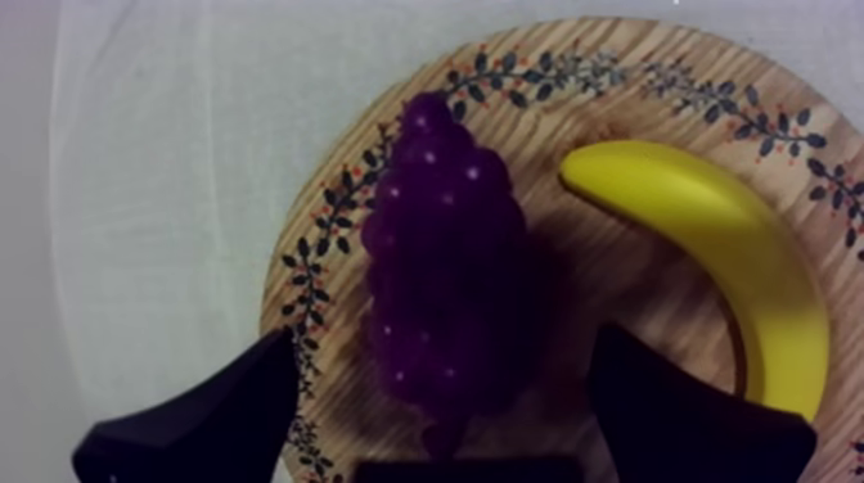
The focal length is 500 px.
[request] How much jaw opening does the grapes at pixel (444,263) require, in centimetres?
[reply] around 5.6 centimetres
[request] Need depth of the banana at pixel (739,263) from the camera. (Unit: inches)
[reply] around 5.6 inches
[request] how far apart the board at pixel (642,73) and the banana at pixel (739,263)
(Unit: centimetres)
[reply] around 8.0 centimetres
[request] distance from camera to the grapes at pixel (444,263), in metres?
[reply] around 0.164 metres
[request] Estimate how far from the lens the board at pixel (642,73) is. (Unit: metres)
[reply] around 0.170 metres
